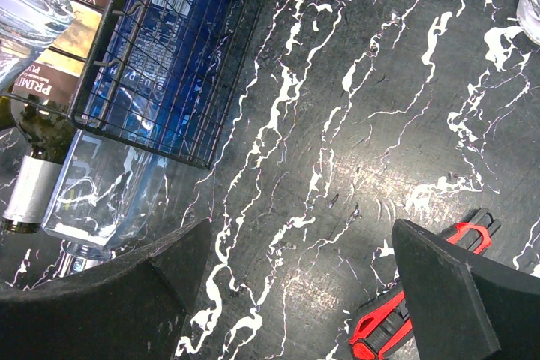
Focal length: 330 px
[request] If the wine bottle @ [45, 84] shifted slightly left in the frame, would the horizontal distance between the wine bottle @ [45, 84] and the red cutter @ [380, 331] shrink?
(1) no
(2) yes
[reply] (1)
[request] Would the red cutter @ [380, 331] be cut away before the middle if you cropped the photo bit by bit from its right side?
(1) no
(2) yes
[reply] (2)
